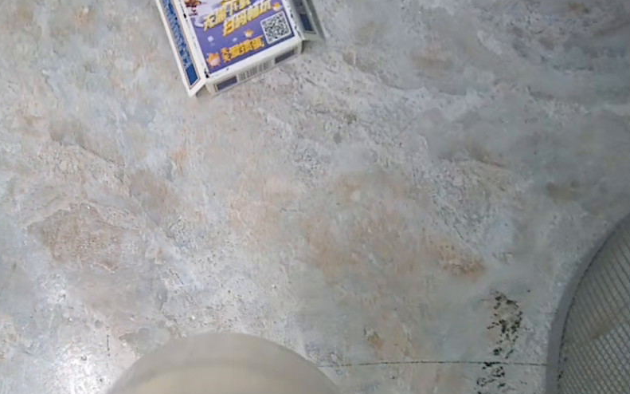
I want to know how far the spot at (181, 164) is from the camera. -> 32.8 centimetres
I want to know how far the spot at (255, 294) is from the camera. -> 30.5 centimetres
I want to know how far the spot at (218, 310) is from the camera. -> 30.2 centimetres
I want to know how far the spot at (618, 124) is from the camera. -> 33.5 centimetres
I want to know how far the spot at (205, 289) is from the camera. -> 30.6 centimetres
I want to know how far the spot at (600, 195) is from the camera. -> 32.4 centimetres
